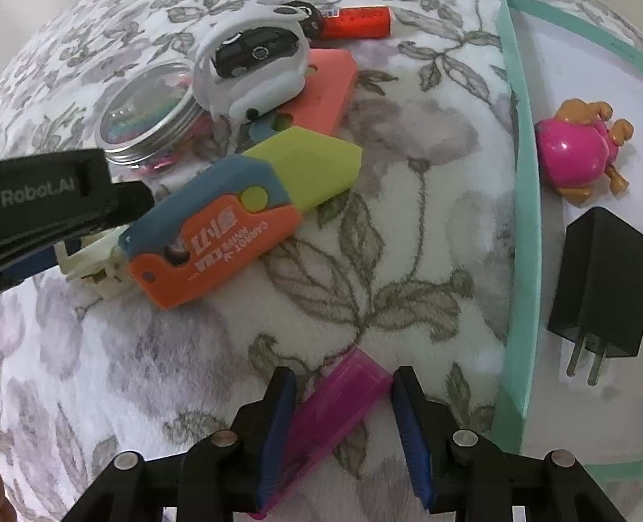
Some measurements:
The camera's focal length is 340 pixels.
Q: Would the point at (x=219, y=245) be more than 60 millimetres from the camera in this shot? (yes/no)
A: Yes
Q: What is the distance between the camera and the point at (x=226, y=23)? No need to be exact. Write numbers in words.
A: One hundred ten millimetres
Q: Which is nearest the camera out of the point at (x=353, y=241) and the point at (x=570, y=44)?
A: The point at (x=353, y=241)
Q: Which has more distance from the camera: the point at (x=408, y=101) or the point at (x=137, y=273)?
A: The point at (x=408, y=101)
